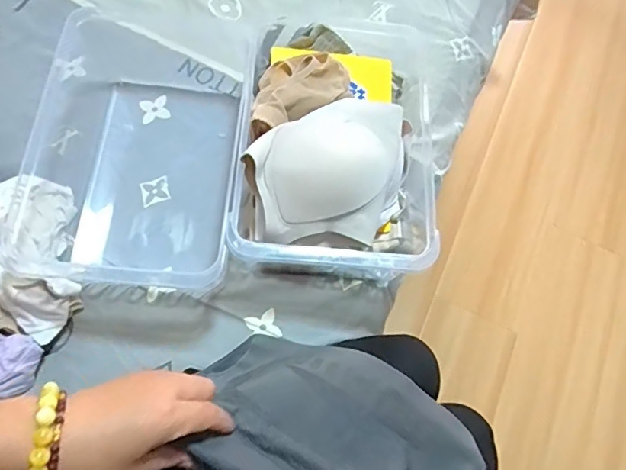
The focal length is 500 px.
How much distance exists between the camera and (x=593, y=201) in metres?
1.28

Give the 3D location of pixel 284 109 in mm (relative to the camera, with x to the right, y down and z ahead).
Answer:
(-35, -151, 606)

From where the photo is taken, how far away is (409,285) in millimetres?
1144

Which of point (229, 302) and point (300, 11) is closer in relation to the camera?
point (229, 302)

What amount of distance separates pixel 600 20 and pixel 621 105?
291 millimetres

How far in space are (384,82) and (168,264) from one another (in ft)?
1.21

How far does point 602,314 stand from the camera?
3.818 ft

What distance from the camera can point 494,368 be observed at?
3.504ft

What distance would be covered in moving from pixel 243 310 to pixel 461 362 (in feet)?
2.06

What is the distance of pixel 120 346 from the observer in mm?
586

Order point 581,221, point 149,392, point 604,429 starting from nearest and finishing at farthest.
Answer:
point 149,392
point 604,429
point 581,221

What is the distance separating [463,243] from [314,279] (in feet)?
2.13

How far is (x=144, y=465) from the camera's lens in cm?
38.1

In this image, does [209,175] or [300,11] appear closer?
[209,175]

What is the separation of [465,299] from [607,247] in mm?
403

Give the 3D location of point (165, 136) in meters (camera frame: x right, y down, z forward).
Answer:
(-0.205, -0.137, 0.699)

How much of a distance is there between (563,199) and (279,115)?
0.94 m

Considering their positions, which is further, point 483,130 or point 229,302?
point 483,130

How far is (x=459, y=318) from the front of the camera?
1110mm

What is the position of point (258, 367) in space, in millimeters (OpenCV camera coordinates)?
(-60, 146, 556)

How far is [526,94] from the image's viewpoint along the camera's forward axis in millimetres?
1346

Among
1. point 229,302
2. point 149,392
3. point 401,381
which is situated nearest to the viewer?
point 149,392

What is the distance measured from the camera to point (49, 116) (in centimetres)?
67.8
